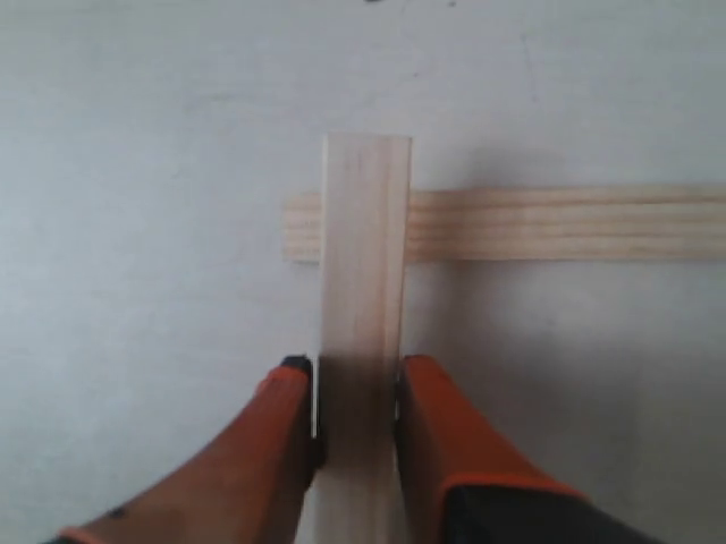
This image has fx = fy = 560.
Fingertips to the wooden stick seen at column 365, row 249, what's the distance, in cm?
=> 3.4 cm.
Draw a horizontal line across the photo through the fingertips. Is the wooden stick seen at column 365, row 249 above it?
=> Yes.
